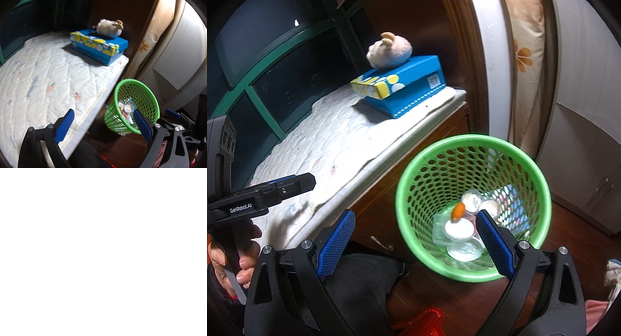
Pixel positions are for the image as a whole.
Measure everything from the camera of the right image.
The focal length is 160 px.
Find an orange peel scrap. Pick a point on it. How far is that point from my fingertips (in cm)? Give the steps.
Where the fingertips would meet: at (416, 210), depth ≈ 12.9 cm
Orange peel scrap: at (458, 211), depth ≈ 37.3 cm
Forward = object depth − fingertip depth = 37.3 − 12.9 = 24.4 cm
Right of the fingertips ≈ 10.5 cm
Down from the fingertips ≈ 7.4 cm
Distance = √(forward² + right² + down²) = √(24.4² + 10.5² + 7.4²) = 27.6 cm
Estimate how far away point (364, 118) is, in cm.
37.3
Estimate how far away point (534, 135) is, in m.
0.64
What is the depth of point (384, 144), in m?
0.28
